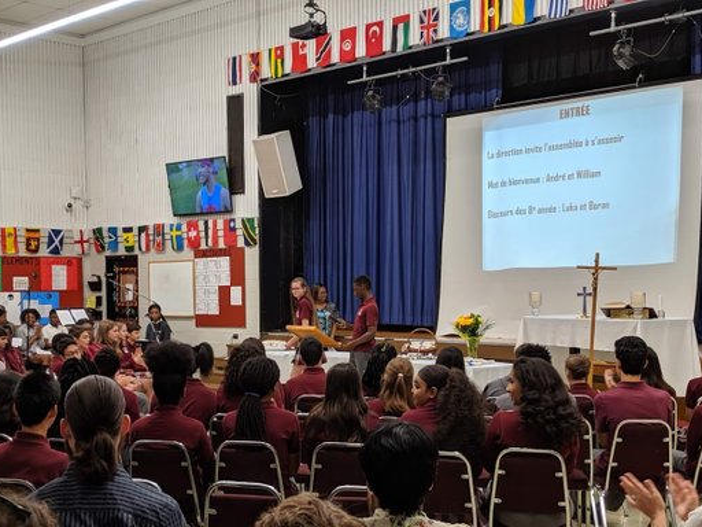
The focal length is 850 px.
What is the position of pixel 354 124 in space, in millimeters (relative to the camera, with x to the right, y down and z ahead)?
(46, -1905, 11609)

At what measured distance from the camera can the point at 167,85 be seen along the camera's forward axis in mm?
12827

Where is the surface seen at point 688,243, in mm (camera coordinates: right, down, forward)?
(3325, -196, 8450)

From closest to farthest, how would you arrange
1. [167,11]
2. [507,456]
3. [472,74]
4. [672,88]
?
[507,456] < [672,88] < [472,74] < [167,11]

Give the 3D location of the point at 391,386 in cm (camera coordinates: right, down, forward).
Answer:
(22, 66, 457)

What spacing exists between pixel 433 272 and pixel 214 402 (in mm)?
6177

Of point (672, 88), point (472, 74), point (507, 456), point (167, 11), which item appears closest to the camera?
point (507, 456)

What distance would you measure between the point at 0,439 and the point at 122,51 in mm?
10695

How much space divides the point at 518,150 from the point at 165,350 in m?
6.52

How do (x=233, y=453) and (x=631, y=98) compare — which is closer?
(x=233, y=453)

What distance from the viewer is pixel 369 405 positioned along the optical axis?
463 centimetres

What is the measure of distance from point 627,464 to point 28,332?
9642 millimetres

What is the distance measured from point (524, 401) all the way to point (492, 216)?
631cm

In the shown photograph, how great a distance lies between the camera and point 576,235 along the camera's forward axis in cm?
922

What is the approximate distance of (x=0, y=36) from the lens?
13088 mm

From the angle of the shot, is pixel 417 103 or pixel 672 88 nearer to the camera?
pixel 672 88

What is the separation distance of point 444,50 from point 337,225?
9.11 ft

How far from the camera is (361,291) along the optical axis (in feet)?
28.0

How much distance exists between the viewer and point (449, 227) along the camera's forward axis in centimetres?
1048

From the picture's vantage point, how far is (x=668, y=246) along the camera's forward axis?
859cm

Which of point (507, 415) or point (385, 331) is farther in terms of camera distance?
point (385, 331)

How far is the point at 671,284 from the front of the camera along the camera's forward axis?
8563 millimetres

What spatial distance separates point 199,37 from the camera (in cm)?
1243
